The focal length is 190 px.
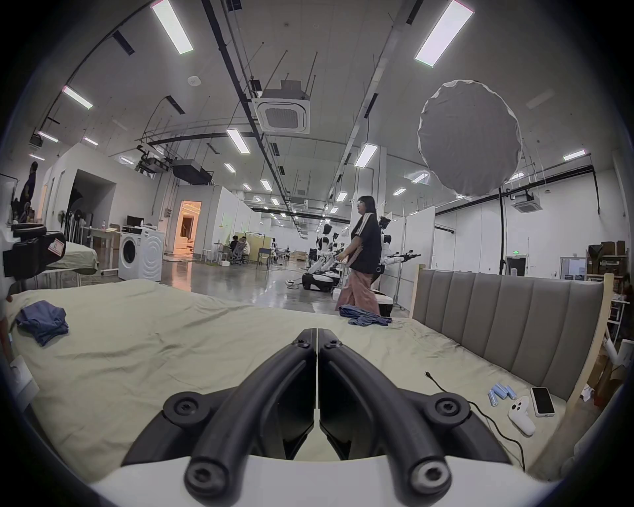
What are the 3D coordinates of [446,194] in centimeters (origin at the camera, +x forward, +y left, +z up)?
(757.9, -643.7, 292.7)

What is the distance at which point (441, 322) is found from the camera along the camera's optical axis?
833 mm

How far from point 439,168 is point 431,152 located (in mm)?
138

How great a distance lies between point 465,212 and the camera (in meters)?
6.857

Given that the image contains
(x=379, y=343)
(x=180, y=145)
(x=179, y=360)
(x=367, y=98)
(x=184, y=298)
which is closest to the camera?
(x=179, y=360)

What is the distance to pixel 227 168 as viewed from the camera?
24.167 feet

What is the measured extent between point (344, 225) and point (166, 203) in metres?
7.963

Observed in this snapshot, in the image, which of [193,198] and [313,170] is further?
[313,170]

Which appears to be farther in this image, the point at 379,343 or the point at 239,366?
the point at 379,343

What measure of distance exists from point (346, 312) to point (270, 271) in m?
6.016

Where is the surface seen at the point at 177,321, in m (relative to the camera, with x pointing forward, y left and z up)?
(0.593, 0.566, -0.271)

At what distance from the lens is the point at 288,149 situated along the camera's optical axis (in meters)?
7.174

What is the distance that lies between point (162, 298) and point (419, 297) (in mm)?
1543

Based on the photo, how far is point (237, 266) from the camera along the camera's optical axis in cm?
644.0

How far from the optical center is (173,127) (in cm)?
503.1

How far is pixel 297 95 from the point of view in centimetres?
255.0

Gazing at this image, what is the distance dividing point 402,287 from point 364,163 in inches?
138.42

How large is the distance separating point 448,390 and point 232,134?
537.4 cm

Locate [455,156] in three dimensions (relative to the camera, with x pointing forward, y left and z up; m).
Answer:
(0.968, -0.977, 0.683)

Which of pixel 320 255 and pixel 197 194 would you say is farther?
pixel 197 194

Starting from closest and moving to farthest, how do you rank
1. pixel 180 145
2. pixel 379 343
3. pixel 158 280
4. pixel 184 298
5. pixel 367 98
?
pixel 379 343 < pixel 184 298 < pixel 158 280 < pixel 367 98 < pixel 180 145

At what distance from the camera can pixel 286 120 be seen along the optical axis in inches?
120.69

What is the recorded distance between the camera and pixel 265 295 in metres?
3.348
